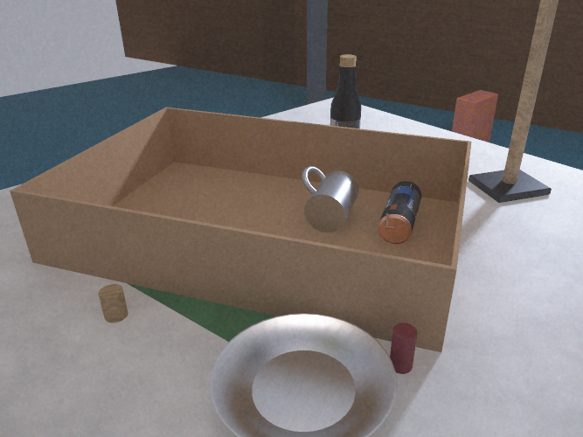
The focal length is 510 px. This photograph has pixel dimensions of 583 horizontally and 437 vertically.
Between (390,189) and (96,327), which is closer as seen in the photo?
(96,327)

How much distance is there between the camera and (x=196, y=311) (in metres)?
0.669

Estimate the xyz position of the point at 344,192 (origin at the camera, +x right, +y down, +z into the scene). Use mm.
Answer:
(87, -42, 824)

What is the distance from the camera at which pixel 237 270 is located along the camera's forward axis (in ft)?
2.109

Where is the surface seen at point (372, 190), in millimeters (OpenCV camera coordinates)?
(155, -53, 962)

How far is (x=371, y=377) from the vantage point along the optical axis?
0.550 meters

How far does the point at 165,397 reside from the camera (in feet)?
1.798

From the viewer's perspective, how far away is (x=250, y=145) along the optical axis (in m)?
1.009

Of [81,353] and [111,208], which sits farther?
[111,208]

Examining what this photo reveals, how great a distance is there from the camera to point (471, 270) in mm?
738

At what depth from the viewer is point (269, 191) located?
96.3cm

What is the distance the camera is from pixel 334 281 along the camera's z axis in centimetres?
60.0

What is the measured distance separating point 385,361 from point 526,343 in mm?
189

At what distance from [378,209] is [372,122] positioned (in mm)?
476

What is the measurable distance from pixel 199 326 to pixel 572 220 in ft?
2.146

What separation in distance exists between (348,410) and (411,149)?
20.50 inches

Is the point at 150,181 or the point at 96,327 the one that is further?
the point at 150,181

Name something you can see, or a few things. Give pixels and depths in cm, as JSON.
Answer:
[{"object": "plate", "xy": [303, 379], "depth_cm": 55.9}, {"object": "cylinder", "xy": [403, 347], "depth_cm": 54.7}, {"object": "can", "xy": [400, 212], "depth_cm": 77.9}, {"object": "mug", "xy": [329, 199], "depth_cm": 79.9}]
